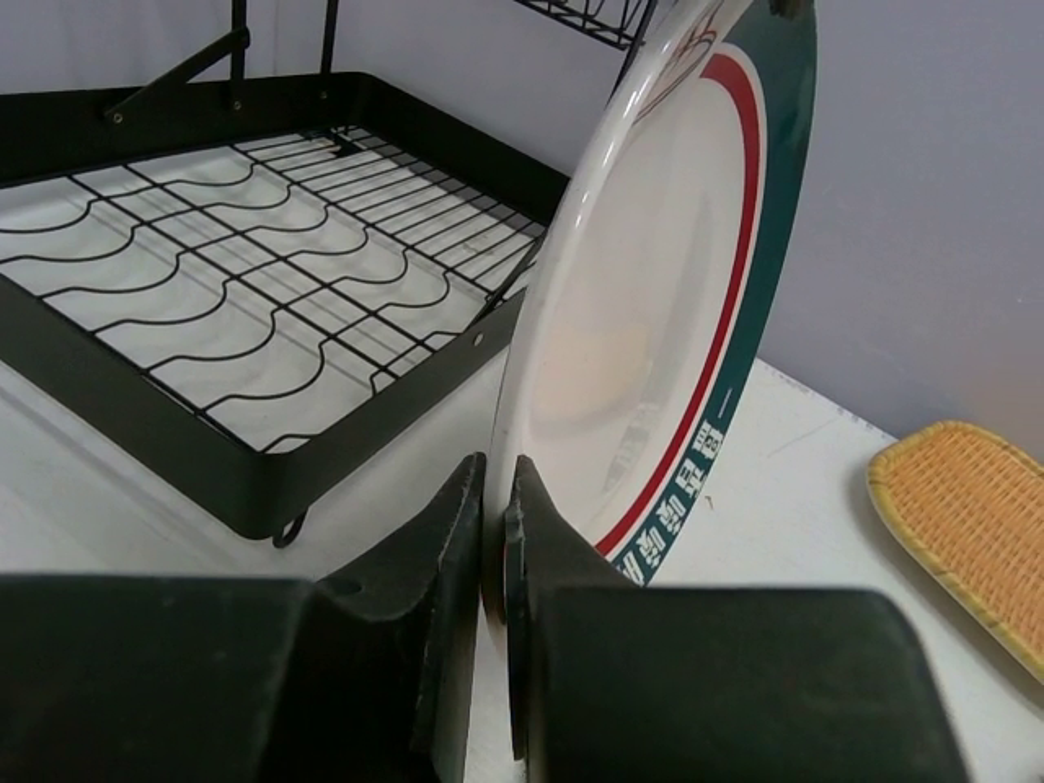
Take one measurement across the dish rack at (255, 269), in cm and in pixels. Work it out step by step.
Physical size ≈ 28.7 cm
Edges: (55, 93), (445, 393)
Size in pixels = √((445 - 55)² + (393 - 93)²) = 492 px
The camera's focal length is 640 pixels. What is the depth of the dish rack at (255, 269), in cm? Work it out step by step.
Distance from the camera = focal length · physical size / size in pixels = 640 · 28.7 / 492 = 37.3 cm
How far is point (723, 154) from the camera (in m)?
0.203
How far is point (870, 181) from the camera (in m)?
0.445
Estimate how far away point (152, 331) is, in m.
0.333
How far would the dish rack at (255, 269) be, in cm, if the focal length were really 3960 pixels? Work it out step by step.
Distance from the camera = focal length · physical size / size in pixels = 3960 · 28.7 / 492 = 231.0 cm
